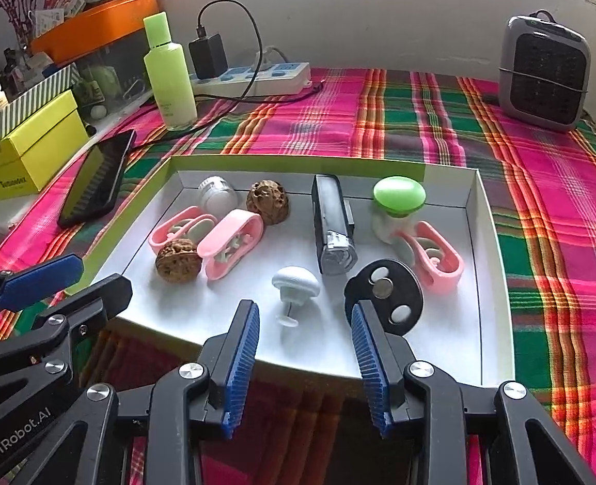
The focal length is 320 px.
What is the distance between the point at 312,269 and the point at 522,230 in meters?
0.158

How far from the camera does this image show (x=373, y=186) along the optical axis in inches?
8.64

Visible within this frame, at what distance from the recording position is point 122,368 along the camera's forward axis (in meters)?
0.161

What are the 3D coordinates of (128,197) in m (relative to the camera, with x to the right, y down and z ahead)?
(-0.168, -0.043, 0.282)

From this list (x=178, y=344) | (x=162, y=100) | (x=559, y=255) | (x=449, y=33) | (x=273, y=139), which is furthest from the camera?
(x=449, y=33)

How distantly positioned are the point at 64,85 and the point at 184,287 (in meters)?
0.462

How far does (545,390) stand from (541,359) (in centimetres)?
1.9

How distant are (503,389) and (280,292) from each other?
0.121 metres

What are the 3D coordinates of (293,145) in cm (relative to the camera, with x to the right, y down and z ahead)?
(-0.5, -9.4, 29.7)

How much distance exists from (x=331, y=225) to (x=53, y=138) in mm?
446

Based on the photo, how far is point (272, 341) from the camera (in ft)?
0.540

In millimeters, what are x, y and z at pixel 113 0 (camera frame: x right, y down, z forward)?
(-322, -413, 359)

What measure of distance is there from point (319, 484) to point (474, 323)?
114 mm

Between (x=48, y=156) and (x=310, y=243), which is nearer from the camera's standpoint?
(x=310, y=243)

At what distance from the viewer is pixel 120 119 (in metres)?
0.470

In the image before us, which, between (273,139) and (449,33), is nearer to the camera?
(273,139)

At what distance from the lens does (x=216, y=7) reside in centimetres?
48.9

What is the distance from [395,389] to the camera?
0.242ft

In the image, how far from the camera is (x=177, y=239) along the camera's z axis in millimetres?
194

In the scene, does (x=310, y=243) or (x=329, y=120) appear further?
(x=329, y=120)

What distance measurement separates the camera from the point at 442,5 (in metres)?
0.389

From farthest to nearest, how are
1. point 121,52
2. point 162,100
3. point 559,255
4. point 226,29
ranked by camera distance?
1. point 226,29
2. point 121,52
3. point 162,100
4. point 559,255

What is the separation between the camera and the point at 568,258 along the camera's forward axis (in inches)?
6.53
